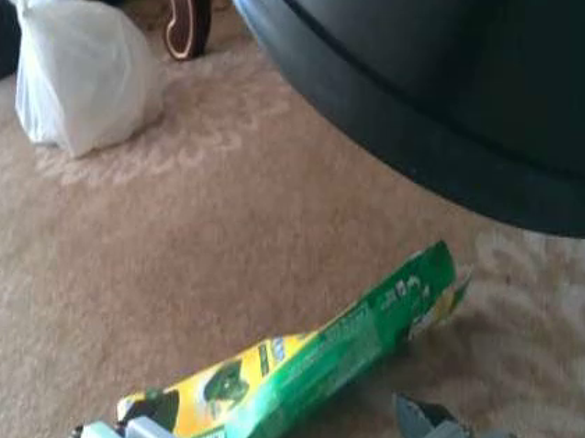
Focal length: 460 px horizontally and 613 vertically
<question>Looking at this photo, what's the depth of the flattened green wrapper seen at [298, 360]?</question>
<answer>Around 27.5 cm</answer>
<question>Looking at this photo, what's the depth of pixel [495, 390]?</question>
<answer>Around 30.0 cm</answer>
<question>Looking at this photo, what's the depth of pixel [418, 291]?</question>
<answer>Around 29.7 cm</answer>
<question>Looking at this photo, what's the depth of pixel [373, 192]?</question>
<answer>Around 47.7 cm</answer>
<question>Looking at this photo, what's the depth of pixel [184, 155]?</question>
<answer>Around 60.1 cm</answer>
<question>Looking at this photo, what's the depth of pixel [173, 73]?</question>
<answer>Around 83.7 cm</answer>
